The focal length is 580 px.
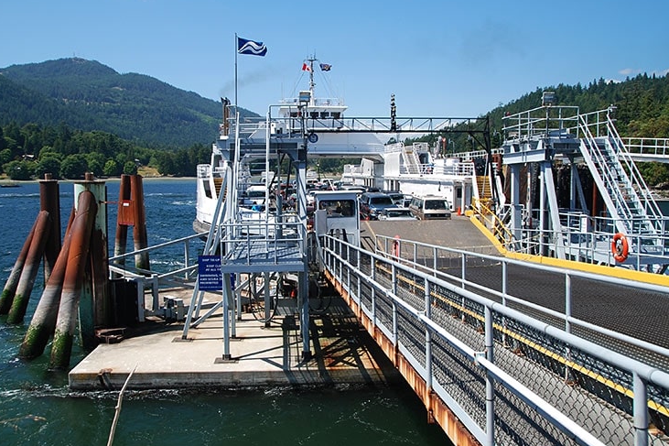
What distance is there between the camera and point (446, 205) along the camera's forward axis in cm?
3100

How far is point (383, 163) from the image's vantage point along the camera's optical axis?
168ft

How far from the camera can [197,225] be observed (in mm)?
45766

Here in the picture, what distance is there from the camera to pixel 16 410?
14.4 m

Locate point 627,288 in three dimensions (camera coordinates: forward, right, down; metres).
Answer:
(12.47, 6.27, 1.41)

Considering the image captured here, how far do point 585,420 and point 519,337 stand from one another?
1684 mm

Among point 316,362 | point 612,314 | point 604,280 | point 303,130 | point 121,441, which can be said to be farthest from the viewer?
point 303,130

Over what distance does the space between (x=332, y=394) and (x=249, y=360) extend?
2475 millimetres

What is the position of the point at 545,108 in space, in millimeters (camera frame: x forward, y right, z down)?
(21291, 7770, -4208)

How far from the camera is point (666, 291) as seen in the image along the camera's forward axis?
509cm

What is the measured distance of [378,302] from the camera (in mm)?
12169

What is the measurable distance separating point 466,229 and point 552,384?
58.0ft

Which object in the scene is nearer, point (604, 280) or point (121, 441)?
point (604, 280)

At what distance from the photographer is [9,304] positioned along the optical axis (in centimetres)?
2399

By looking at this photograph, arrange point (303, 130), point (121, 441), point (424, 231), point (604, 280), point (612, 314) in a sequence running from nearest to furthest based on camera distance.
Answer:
point (604, 280), point (612, 314), point (121, 441), point (303, 130), point (424, 231)

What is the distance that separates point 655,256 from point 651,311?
781 cm

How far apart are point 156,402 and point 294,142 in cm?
841

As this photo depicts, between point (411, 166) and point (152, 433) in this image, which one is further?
point (411, 166)

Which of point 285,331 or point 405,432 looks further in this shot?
point 285,331

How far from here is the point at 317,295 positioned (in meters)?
21.3

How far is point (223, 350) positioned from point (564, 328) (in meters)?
10.1

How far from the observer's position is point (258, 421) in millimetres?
13728

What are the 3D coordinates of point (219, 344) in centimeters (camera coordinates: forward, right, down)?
(1697, -340, 358)
